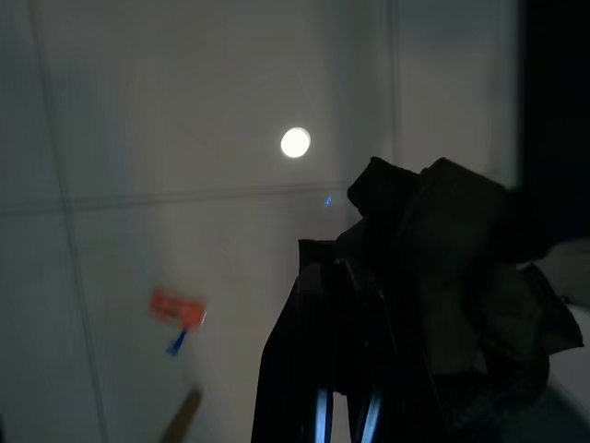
the dark wad located at column 442, row 278 range from camera	11 centimetres
the surface at column 448, row 221 depth from viewpoint	12 centimetres
the surface at column 314, row 304 camera range	8 centimetres
the surface at column 177, row 323 distance to camera	68 centimetres
the surface at column 426, row 215 observed depth	11 centimetres
3D dist the surface at column 357, row 268 to the surface at column 177, row 323	65 centimetres
estimated 3D distance, the dark wad located at column 442, row 278 to the surface at column 314, row 304	5 centimetres
